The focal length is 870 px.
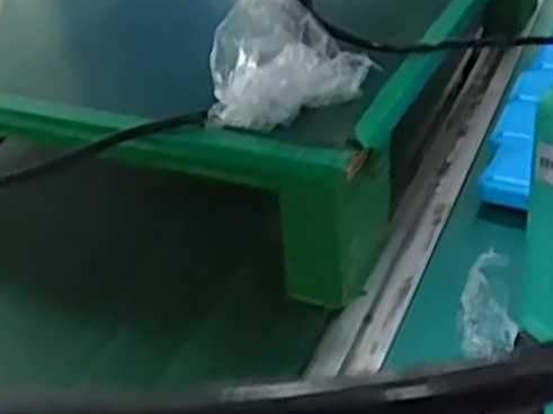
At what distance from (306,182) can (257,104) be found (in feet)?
0.218

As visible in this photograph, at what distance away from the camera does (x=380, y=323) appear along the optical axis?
60.1cm

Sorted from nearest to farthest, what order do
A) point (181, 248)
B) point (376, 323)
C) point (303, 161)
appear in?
1. point (303, 161)
2. point (376, 323)
3. point (181, 248)

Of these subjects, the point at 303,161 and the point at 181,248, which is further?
the point at 181,248

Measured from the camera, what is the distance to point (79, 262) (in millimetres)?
773

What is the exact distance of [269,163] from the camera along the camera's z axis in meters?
0.538

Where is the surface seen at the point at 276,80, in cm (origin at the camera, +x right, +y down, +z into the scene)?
(0.0, -8.0, 55.4)

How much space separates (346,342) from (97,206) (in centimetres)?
25.9

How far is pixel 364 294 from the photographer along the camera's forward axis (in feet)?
2.018

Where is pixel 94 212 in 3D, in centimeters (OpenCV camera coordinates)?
(-15.3, 0.4, 72.9)

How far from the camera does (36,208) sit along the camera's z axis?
0.750 meters

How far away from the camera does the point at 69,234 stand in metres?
0.756

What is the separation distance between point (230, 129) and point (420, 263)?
18.0 centimetres

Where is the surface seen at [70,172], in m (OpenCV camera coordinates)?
(-0.169, -0.028, 0.716)

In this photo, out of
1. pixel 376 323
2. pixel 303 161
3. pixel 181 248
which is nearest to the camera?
pixel 303 161

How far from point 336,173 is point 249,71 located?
92 millimetres

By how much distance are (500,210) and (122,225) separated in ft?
1.003

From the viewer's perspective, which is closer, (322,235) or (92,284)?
(322,235)

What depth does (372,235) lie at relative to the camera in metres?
0.594

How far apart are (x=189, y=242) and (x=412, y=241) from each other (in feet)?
0.583

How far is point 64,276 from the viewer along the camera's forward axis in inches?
30.96

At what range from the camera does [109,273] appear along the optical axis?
77.1 cm

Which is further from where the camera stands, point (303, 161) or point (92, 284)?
point (92, 284)
